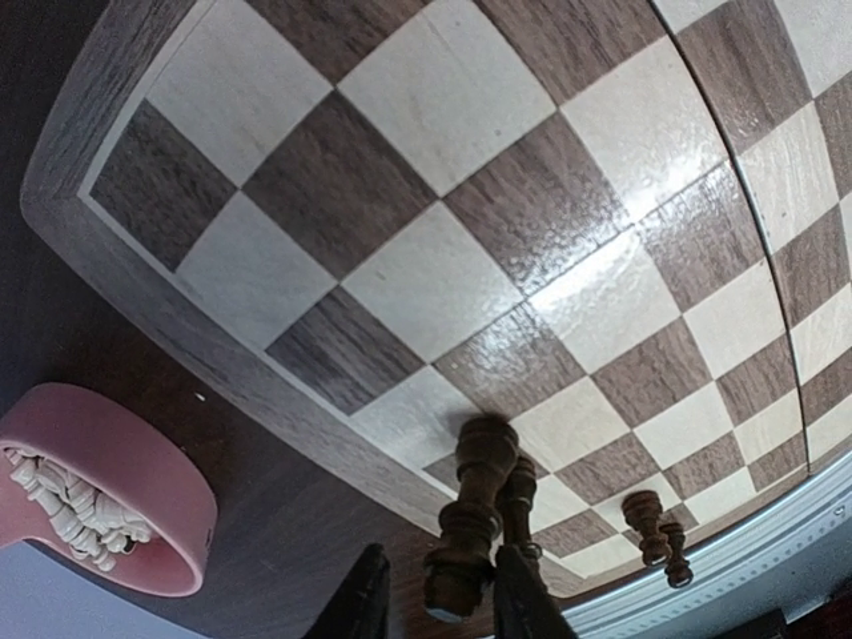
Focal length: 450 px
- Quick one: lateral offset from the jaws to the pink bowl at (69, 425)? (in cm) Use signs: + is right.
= -14.7
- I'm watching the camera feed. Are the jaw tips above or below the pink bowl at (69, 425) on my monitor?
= below
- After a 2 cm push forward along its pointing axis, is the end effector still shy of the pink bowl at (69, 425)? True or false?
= true
